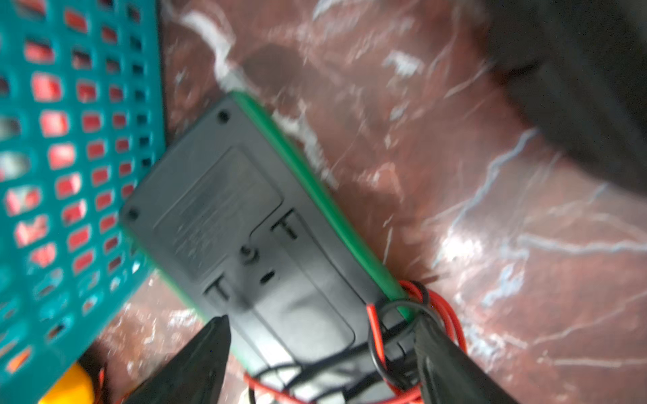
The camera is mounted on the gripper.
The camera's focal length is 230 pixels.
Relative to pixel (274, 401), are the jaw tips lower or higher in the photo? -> Higher.
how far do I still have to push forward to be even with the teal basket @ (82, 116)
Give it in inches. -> 1.1 in.
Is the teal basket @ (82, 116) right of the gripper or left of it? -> Left.
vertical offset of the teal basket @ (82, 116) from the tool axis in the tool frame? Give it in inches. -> Up: 3.0 in.
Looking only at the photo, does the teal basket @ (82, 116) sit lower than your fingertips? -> No.
